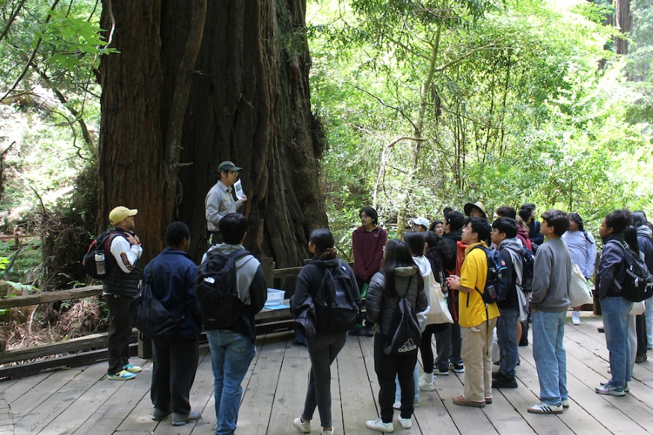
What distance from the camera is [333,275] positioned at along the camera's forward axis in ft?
12.9

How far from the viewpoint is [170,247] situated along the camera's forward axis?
4.41 metres

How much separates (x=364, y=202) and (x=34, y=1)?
856cm

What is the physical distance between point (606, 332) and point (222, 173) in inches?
161

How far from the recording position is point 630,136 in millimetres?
16487

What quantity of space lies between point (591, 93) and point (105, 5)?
1385cm

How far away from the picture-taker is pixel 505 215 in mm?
6076

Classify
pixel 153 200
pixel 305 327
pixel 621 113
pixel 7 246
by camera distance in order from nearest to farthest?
pixel 305 327, pixel 153 200, pixel 7 246, pixel 621 113

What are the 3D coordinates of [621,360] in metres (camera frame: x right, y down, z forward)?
(2.63, 1.27, 5.06)

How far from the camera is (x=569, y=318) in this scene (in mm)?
8142

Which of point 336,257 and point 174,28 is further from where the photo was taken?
point 174,28

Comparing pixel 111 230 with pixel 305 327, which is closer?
pixel 305 327

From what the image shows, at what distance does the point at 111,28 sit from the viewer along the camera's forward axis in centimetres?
625

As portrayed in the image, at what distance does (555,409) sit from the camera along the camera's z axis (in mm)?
4675

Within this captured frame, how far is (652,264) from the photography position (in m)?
5.91

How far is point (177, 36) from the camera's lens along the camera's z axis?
23.0ft

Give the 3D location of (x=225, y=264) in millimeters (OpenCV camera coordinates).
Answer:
(-677, 318, 3880)

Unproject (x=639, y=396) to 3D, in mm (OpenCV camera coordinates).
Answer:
(2816, 1613, 5121)

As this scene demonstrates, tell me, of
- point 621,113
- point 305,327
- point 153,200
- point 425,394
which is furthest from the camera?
point 621,113

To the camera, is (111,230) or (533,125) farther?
(533,125)

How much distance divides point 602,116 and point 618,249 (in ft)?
33.0

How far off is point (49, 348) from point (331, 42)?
6249mm

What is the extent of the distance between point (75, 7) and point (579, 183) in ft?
33.3
